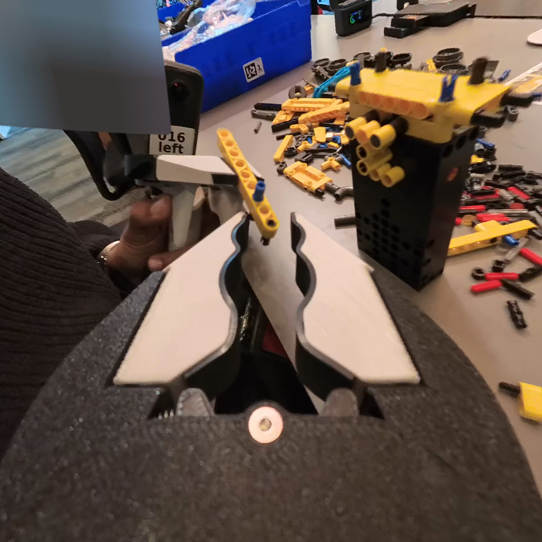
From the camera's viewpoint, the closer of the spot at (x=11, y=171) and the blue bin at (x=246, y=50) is the blue bin at (x=246, y=50).
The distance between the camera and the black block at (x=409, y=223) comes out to 155 millimeters.
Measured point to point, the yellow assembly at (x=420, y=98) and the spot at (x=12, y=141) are 5495 millimeters apart.
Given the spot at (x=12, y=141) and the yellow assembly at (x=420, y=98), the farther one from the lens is the spot at (x=12, y=141).
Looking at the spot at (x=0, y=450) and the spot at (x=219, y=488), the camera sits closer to the spot at (x=219, y=488).
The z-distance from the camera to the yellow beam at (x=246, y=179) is 139 millimeters.
